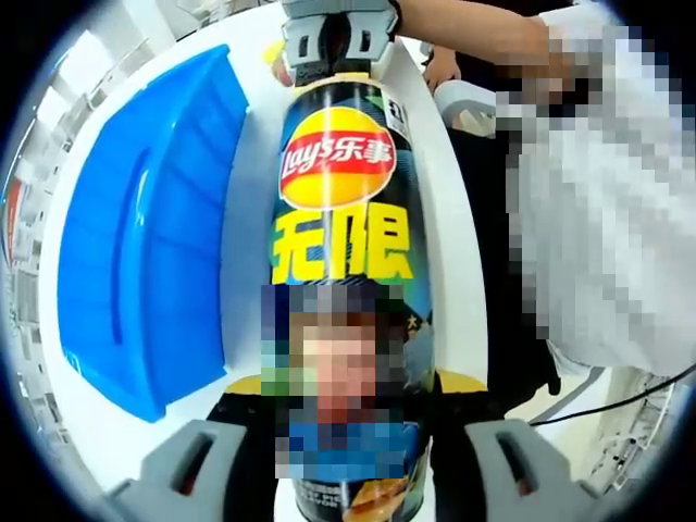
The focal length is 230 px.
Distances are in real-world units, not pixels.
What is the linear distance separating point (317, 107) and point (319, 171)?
3.5 centimetres

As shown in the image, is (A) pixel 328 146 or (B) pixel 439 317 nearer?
(A) pixel 328 146

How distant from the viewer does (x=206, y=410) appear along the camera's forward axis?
11.4 cm

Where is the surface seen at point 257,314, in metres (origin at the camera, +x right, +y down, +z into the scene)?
(-0.059, 0.030, 0.127)

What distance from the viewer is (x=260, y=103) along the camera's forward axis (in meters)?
0.16

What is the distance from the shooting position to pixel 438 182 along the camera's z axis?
141mm

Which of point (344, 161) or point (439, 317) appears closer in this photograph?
point (344, 161)

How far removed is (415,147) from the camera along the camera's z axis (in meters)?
0.14

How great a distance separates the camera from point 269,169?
0.14m

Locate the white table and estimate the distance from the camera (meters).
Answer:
(246,360), 0.122 meters

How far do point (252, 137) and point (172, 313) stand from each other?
0.470 ft

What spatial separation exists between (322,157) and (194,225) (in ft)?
0.27

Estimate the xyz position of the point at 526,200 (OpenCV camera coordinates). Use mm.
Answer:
(178, -67, 182)

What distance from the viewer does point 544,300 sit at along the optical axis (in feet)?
0.57

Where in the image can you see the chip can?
(347, 272)

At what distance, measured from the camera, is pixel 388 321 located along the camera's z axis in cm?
6.3

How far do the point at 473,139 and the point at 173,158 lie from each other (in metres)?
0.36

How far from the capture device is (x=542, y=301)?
178mm

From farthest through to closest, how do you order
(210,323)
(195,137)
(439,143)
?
(439,143) → (210,323) → (195,137)
